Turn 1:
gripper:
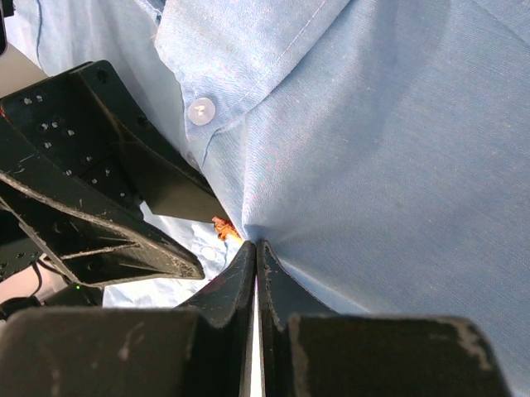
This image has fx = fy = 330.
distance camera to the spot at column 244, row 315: 0.069 metres
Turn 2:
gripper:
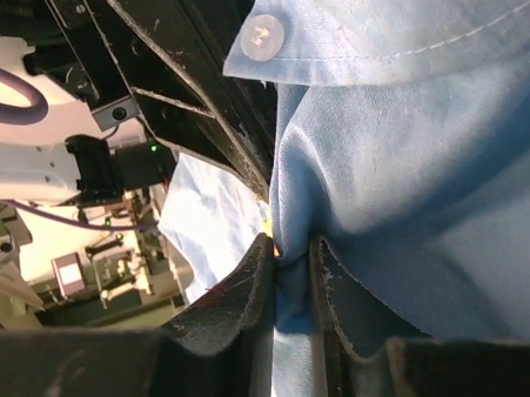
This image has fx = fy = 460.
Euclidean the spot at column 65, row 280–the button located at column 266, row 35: 3.745 metres
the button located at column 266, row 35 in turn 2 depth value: 0.115 metres
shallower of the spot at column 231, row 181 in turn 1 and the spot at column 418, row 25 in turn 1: the spot at column 418, row 25 in turn 1
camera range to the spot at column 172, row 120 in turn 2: 0.188 metres
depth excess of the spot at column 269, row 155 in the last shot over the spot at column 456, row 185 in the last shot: 0.042 metres
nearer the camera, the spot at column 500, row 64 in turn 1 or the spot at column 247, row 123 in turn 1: the spot at column 500, row 64 in turn 1
